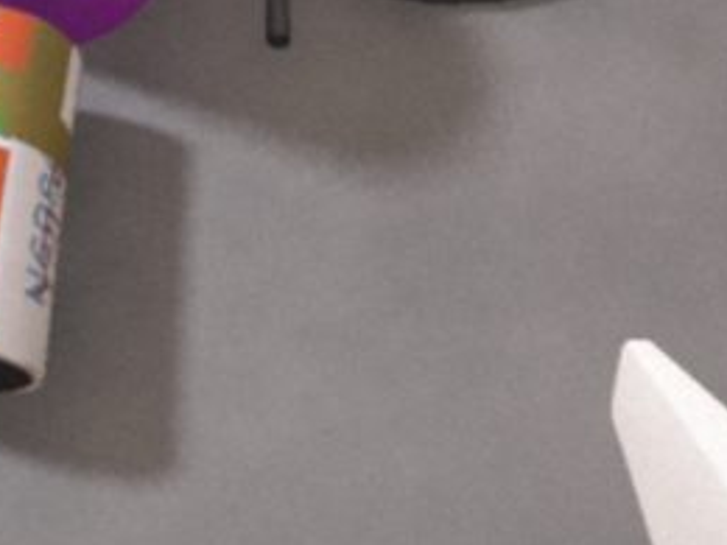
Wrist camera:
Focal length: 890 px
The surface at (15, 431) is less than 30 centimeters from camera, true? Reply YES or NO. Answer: YES
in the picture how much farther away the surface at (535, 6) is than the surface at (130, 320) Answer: ~3 centimeters
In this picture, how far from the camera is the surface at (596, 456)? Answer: ~15 centimeters
